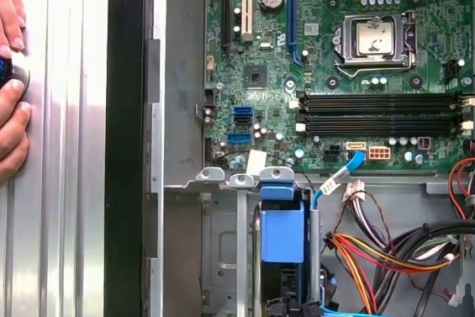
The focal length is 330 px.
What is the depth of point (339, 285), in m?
0.318
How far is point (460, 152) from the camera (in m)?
0.299
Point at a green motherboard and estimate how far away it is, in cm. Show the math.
Pixel: (261, 71)
Edge pixels: (205, 78), (472, 78)
Size in pixels = 472 - 205 = 267 px
True size ≈ 24.7 cm
Depth = focal length × true size / size in pixels = 330 × 24.7 / 267 = 30.5 cm
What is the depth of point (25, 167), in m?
0.351
